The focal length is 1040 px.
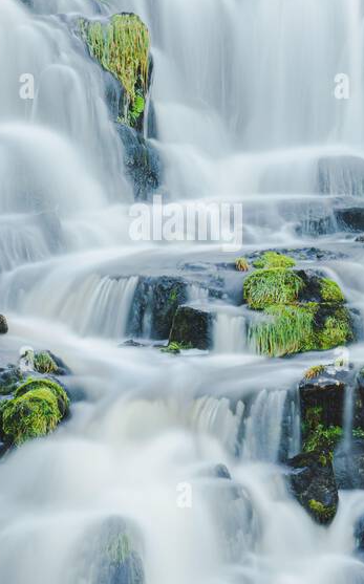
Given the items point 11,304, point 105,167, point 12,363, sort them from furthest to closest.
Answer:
point 105,167
point 11,304
point 12,363

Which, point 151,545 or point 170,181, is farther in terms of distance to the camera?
point 170,181

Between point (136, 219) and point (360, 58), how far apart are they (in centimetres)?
406

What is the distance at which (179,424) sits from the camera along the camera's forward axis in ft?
24.2

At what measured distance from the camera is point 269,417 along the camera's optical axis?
23.7 feet

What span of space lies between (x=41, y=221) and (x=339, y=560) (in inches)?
207

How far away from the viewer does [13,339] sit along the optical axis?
8600 millimetres

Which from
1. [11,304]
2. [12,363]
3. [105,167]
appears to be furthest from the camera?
[105,167]

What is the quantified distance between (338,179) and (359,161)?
0.38 m

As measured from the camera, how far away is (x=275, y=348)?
8351 mm

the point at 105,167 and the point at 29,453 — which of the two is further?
the point at 105,167

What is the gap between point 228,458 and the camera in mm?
7127

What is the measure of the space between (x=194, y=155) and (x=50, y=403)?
5.67 metres

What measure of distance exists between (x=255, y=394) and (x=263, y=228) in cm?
411

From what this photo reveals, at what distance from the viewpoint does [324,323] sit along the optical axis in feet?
28.0

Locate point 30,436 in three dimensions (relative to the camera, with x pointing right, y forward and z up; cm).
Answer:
(-104, 720, -100)

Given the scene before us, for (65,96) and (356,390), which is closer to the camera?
(356,390)

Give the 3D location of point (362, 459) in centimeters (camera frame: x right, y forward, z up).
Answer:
(122, 701, -113)

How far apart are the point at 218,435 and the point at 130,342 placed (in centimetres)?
183

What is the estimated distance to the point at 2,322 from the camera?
8644 mm

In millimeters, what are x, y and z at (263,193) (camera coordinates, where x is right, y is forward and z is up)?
(961, 12172, 1160)

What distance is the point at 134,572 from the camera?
6.13 meters

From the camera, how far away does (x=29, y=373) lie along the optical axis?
7.73 m
